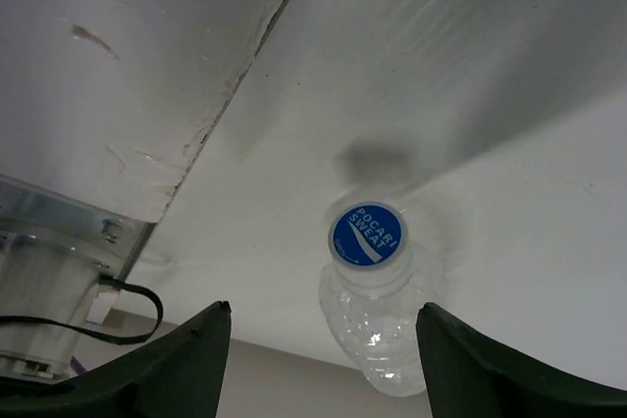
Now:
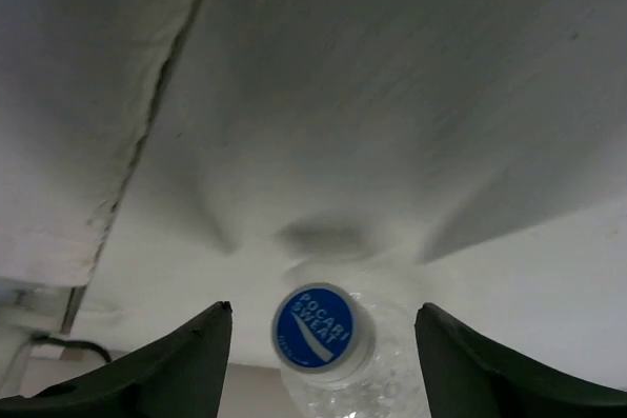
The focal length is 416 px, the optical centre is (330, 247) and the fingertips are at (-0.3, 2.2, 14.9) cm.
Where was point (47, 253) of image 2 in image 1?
[142, 179]
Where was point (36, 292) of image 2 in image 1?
[120, 222]
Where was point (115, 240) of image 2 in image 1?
[195, 172]
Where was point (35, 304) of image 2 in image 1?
[117, 234]
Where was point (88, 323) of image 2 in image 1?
[141, 276]
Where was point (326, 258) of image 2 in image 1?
[371, 188]
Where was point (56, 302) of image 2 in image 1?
[128, 240]
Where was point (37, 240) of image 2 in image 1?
[140, 164]
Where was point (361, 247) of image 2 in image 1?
[401, 176]
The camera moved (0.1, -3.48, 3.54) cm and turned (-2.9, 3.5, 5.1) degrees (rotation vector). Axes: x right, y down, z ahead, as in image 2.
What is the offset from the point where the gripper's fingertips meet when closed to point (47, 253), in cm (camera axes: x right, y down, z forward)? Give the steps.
Match in image 1: (142, 179)
Lens distortion: small
Corrected for the turn = (142, 179) rotated by (2.9, -3.5, -5.1) degrees = (102, 174)
Shift in y = 174 - 253 = -79 px
Pixels from centre = 174 - 247 = -73 px
Depth = (focal length × move down - pixels from centre × move ahead) / shift = (416 × (-3.48) - (-73) × 3.54) / (-79) = (-1447.68 - (-258.42)) / (-79) = -1189.26 / (-79) = 15.1 cm
Right of the camera = (x - centre x) × depth / focal length = (47 - 330) × 15.1 / 416 = -10.3 cm
Down from the camera = (y - centre y) × depth / focal length = (253 - 247) × 15.1 / 416 = 0.2 cm
From the fingertips = (right, down, depth) - fingertips = (-10.3, 0.2, 15.1) - (-0.3, 2.2, 14.9) = (-10.0, -2.0, 0.2) cm
Between the fingers? no
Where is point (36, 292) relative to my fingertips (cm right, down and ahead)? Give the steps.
Match in image 1: (120, 222)
Lens distortion: small
Corrected for the turn = (120, 222) rotated by (2.9, -3.5, -5.1) degrees = (84, 220)
Shift in y = 220 - 292 = -72 px
Pixels from centre = 220 - 247 = -27 px
Depth = (focal length × move down - pixels from centre × move ahead) / shift = (416 × (-3.48) - (-27) × 3.54) / (-72) = (-1447.68 - (-95.58)) / (-72) = -1352.1 / (-72) = 18.8 cm
Right of the camera ≈ -13.5 cm
Down from the camera ≈ 2.1 cm
From the fingertips = (right, down, depth) - fingertips = (-13.5, 2.1, 18.8) - (-0.3, 2.2, 14.9) = (-13.2, -0.1, 3.9) cm
Between the fingers? no
